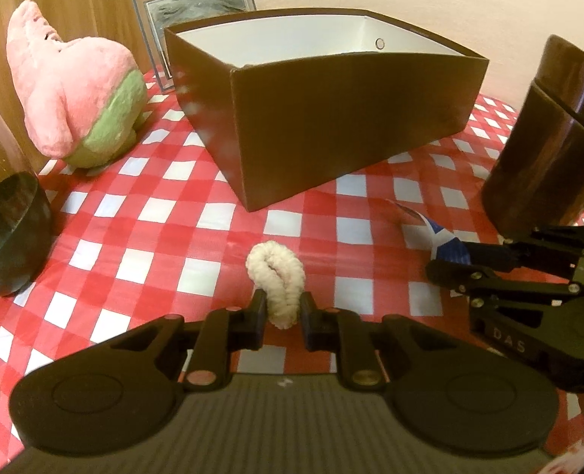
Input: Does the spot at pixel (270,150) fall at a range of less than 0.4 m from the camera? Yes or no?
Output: yes
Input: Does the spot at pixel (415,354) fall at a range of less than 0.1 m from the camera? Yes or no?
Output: yes
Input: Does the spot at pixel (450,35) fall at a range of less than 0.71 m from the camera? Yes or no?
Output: yes
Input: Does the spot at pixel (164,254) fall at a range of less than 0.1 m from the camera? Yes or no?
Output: no
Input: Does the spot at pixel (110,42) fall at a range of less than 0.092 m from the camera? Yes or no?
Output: no
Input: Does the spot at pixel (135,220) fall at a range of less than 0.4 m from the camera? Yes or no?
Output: yes
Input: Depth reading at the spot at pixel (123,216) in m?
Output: about 0.218 m
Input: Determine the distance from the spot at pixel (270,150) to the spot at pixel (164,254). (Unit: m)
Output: about 0.110 m
